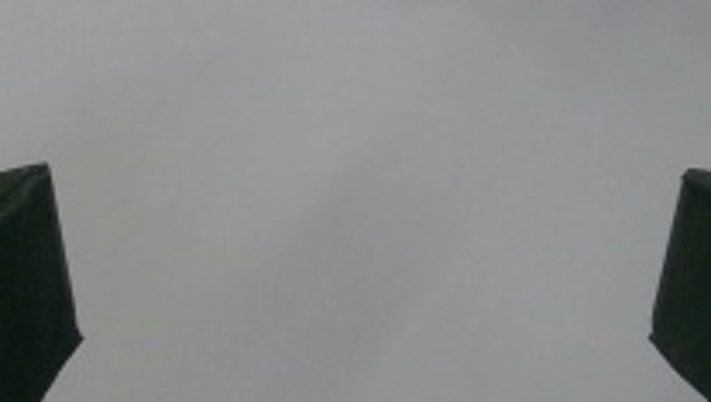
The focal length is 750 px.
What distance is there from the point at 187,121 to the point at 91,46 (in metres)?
0.046

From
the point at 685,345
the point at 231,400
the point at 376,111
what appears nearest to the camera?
the point at 685,345

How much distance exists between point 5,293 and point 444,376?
0.481 ft

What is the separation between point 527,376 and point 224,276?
0.092 metres

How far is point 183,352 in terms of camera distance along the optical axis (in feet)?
0.681

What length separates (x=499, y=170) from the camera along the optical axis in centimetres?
24.2

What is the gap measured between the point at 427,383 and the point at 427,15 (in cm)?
13.1

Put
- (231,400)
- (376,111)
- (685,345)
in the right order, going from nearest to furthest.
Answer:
1. (685,345)
2. (231,400)
3. (376,111)

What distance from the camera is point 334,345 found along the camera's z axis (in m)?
0.211

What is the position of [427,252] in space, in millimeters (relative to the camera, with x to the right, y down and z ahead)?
(22, 16, 227)

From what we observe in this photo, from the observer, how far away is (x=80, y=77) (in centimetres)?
25.0

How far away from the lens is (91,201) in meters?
0.229

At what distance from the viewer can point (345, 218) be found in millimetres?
231

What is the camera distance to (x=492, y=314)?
0.717ft

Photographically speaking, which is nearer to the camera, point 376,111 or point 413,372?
point 413,372

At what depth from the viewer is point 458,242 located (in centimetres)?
22.9

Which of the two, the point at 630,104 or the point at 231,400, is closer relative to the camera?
the point at 231,400

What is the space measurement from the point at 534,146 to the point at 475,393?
85 mm

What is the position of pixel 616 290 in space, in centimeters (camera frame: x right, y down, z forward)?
(7.8, 2.7, 22.5)

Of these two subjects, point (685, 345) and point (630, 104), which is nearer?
point (685, 345)

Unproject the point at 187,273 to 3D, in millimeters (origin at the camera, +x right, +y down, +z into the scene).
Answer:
(-50, 22, 219)

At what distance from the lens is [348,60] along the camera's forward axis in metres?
0.258
